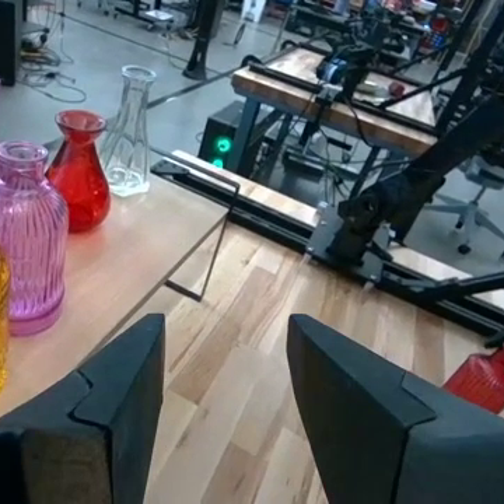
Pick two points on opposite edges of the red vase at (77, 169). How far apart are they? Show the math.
Real size ≈ 10.9 cm
Edges: (74, 110), (81, 232)
Size in the image = √((81 − 74)² + (232 − 110)²) = 122 px
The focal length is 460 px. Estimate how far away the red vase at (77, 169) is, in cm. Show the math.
Depth = focal length × real size ÷ size in the image = 460 × 10.9 ÷ 122 = 41.1 cm
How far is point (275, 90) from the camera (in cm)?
169.7
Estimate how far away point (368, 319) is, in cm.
67.1
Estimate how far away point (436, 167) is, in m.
0.615
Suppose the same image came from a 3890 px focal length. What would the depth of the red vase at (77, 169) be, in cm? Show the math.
Depth = focal length × real size ÷ size in the image = 3890 × 10.9 ÷ 122 = 347.5 cm
